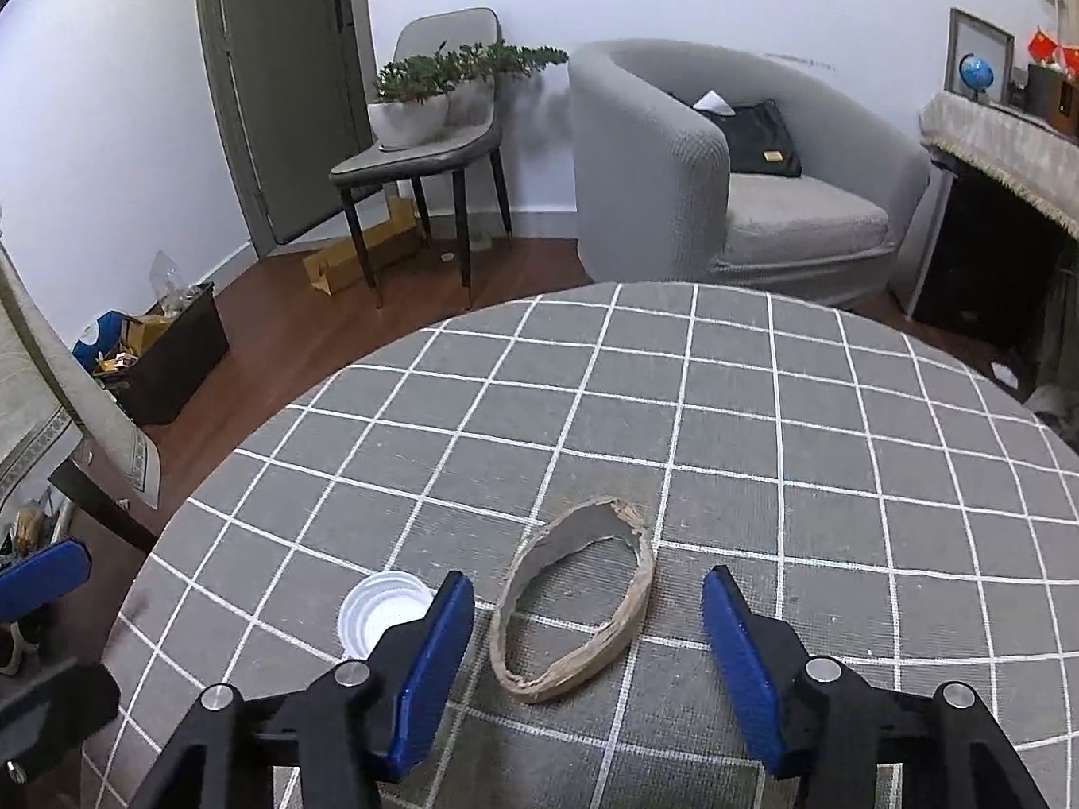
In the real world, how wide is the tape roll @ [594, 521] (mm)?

I'd put it at 58mm.

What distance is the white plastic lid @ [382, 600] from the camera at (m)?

It's 0.136m away.

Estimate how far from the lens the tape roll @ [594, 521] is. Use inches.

That's 5.8in.

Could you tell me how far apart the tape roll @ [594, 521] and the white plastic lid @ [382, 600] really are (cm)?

It's about 7.0cm.

